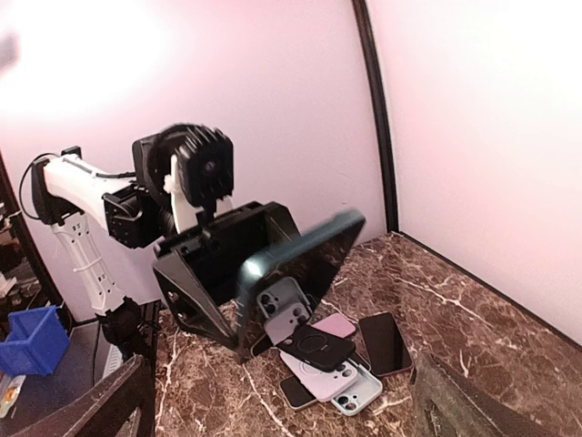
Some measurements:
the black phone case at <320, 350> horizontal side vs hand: right
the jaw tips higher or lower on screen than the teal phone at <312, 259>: lower
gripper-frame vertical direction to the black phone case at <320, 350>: down
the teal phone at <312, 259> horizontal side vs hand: right
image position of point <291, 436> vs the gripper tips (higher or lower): lower
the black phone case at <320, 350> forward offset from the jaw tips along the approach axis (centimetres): 28.4
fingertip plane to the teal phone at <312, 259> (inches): 2.2
